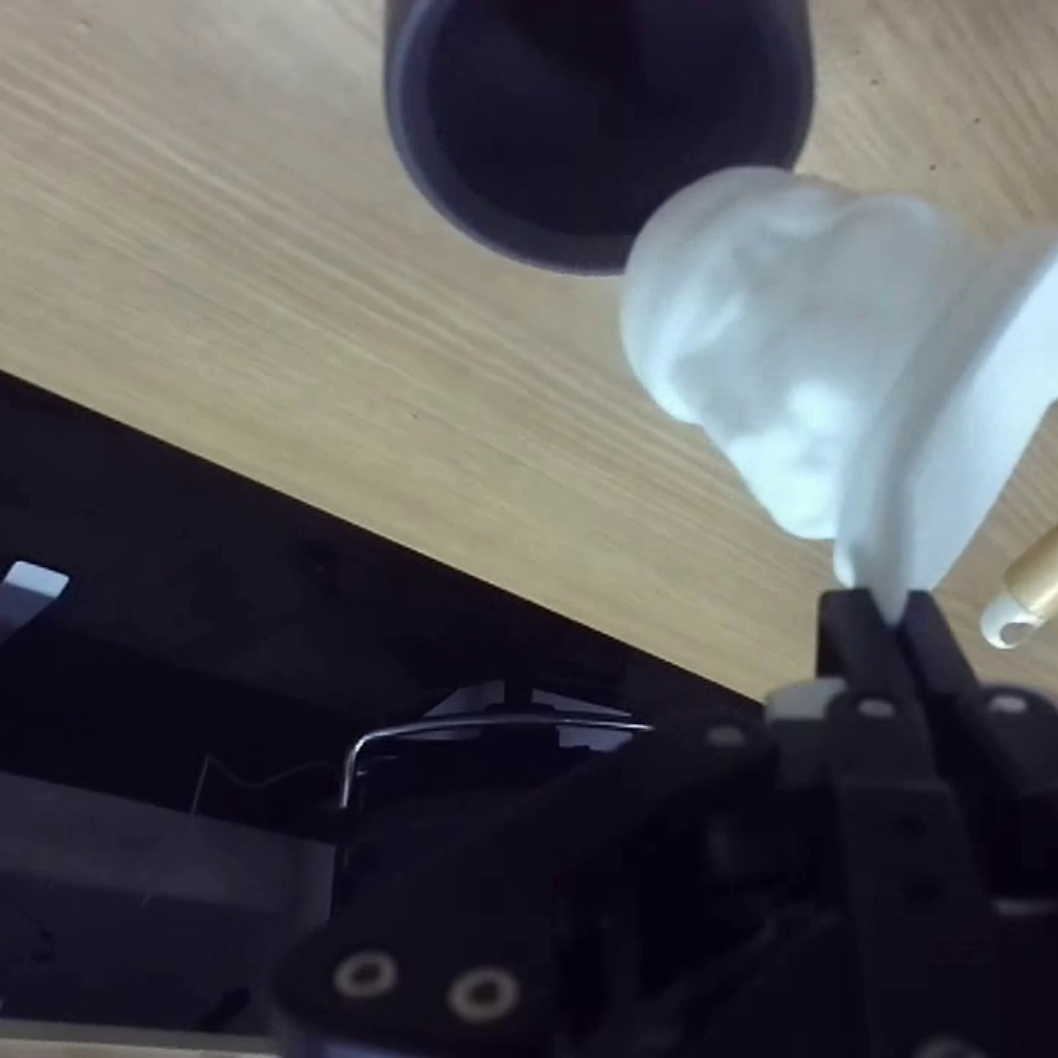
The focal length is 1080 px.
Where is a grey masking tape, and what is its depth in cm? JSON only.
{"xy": [551, 249], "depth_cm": 24.9}
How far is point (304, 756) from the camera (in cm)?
273.1
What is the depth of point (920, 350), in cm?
17.1
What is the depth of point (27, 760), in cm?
259.3
